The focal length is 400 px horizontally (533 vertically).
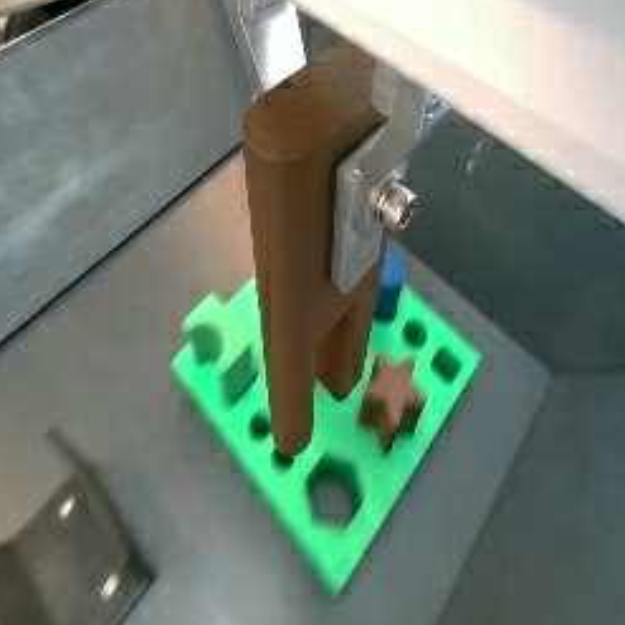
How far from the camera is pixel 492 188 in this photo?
0.440 meters

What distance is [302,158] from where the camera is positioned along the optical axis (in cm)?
10.8

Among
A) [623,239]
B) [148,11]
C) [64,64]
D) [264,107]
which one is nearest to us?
[264,107]

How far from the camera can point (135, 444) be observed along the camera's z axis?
0.415m

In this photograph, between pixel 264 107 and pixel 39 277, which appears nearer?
pixel 264 107

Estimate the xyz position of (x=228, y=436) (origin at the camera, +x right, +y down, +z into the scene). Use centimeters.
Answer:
(-7.9, 8.8, 37.0)

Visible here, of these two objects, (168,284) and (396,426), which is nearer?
(396,426)

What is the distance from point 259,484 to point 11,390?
1.007ft

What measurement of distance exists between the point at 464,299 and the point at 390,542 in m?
0.247

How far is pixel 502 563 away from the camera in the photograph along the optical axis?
0.354m

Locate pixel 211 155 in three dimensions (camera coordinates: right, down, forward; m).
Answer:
(-0.153, -0.178, 0.590)

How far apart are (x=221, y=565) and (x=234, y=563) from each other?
1.2 cm

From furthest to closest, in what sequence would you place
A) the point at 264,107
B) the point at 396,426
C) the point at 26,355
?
the point at 26,355 > the point at 396,426 > the point at 264,107

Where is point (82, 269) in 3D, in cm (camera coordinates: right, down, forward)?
(-29.5, -4.1, 49.6)

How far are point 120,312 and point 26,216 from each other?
0.457 feet

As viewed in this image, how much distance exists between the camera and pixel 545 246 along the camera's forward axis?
42.4 centimetres

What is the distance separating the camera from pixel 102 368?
450mm

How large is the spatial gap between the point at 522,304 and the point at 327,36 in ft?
1.117

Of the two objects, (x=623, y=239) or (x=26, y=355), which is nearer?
(x=623, y=239)

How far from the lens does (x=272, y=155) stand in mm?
108

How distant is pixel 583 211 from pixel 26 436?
0.600m

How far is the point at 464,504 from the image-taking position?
40.1cm

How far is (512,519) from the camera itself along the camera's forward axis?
375 millimetres
